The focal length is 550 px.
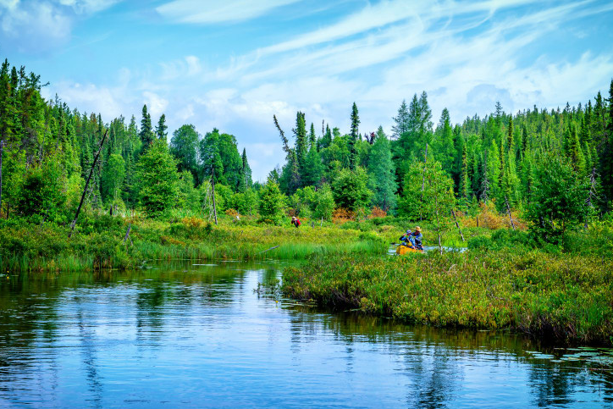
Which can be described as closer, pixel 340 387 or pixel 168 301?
pixel 340 387

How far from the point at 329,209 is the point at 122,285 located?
47.8 meters

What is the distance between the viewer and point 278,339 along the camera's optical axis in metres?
13.7

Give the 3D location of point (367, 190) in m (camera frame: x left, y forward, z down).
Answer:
(-8.73, 78.88, -1.92)

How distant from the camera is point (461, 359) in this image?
1177 centimetres

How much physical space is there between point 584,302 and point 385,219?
55497 mm

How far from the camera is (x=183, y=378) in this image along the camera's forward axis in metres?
10.2

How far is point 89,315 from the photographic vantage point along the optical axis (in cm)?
1649

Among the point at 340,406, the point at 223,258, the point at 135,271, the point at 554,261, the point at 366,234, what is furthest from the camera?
the point at 366,234

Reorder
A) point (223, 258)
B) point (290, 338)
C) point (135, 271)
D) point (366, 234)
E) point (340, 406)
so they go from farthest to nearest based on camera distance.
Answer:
point (366, 234), point (223, 258), point (135, 271), point (290, 338), point (340, 406)

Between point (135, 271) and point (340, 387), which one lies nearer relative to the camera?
point (340, 387)

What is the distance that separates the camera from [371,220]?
70245 millimetres

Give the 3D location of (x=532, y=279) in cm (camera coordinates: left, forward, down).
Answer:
(-697, 1706, 229)

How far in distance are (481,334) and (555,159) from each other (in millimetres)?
15462

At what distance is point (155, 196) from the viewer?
2146 inches

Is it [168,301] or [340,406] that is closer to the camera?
[340,406]

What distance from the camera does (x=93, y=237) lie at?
32.2m

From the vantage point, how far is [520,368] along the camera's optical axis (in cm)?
1105

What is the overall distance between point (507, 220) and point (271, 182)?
28.0 m

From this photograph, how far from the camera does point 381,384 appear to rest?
393 inches

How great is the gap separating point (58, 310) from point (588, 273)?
52.9ft

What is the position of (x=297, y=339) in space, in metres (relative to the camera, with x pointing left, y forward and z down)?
(0.22, 13.77, 3.34)

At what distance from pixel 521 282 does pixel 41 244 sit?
2373cm
